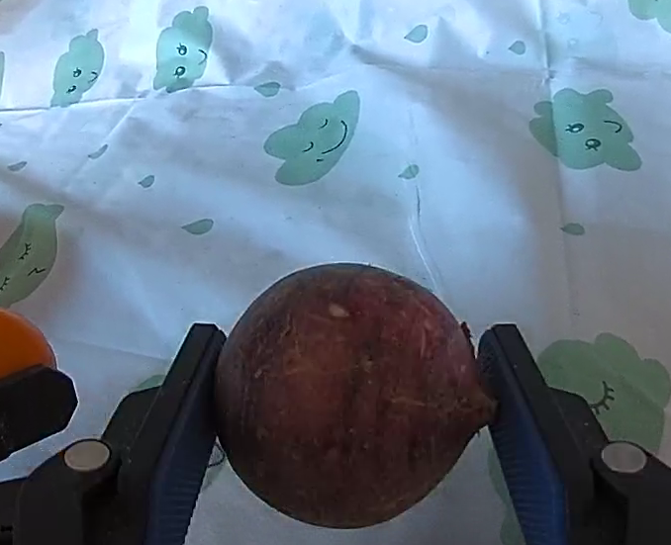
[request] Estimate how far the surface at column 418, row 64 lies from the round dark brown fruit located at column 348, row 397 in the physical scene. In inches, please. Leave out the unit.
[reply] 9.6
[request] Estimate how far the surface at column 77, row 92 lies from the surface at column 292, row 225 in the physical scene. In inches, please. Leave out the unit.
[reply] 9.2
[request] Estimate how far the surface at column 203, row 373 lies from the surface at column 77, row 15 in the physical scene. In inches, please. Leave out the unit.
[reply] 15.3
